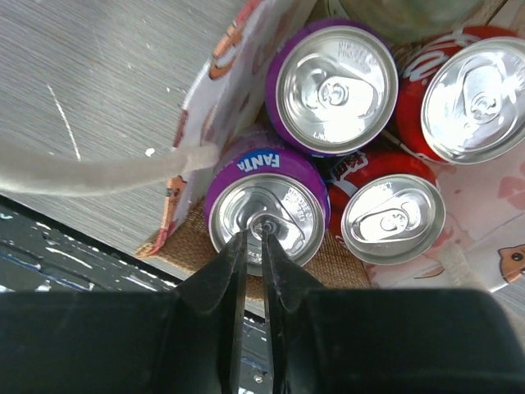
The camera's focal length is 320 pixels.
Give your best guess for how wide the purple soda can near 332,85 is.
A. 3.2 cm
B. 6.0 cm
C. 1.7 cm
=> B.
